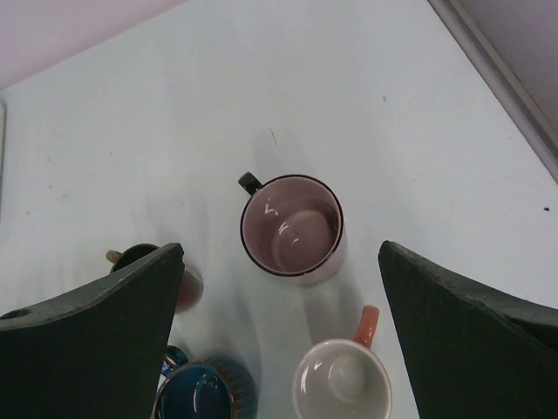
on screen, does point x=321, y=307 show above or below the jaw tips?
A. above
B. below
B
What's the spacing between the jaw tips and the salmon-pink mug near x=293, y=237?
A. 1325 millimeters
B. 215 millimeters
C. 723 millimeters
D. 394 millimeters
B
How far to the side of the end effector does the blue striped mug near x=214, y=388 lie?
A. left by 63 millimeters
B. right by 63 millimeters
A
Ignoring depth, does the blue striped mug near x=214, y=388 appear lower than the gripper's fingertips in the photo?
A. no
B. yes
B
